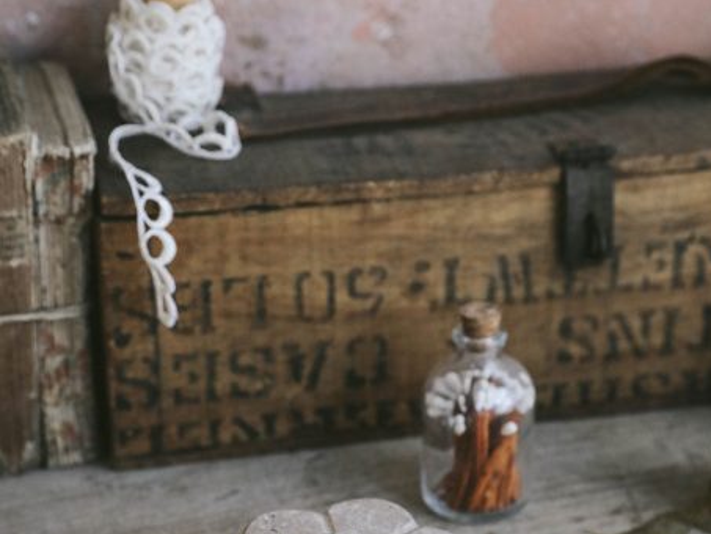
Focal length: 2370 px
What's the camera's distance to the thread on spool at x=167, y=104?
Relative to the camera, the thread on spool at x=167, y=104 sits at a depth of 129.6 cm.
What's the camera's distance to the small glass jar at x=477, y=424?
Relative to the camera, the small glass jar at x=477, y=424 sits at a depth of 123.1 cm.
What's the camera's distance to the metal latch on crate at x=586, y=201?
Relative to the camera, the metal latch on crate at x=586, y=201 sits at a depth of 129.0 cm.
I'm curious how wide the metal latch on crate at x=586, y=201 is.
For the metal latch on crate at x=586, y=201, the width is 2.9 cm.
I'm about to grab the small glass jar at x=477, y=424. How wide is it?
From the image, the width of the small glass jar at x=477, y=424 is estimated at 5.5 cm.
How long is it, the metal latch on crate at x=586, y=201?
At its longest, the metal latch on crate at x=586, y=201 measures roughly 6.7 cm.
